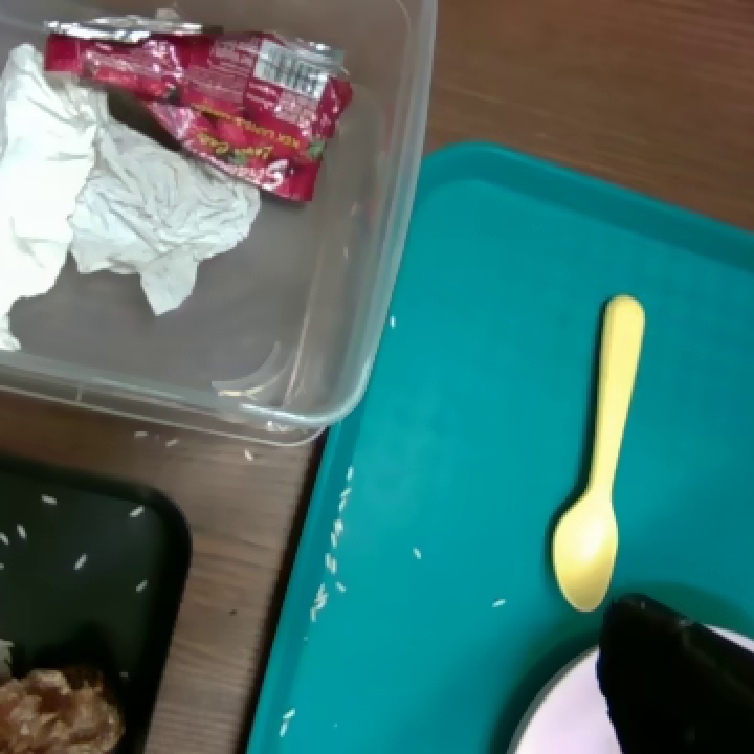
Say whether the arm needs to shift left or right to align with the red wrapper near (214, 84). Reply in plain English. Hmm, left.
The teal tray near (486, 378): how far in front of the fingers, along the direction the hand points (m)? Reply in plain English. That'd be 0.240 meters.
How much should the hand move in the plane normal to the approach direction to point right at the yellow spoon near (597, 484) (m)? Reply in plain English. You'd move 0.158 meters right and 0.121 meters down.
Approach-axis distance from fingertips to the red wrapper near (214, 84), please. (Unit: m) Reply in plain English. 0.267 meters or so.
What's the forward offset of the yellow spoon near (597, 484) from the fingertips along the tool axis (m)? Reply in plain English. I'd say 0.206 meters.
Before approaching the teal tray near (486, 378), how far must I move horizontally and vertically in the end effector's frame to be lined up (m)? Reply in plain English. Move the gripper 0.106 meters right and 0.079 meters down.
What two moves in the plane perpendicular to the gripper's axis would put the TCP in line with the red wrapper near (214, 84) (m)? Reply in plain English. Go 0.029 meters left and 0.056 meters up.
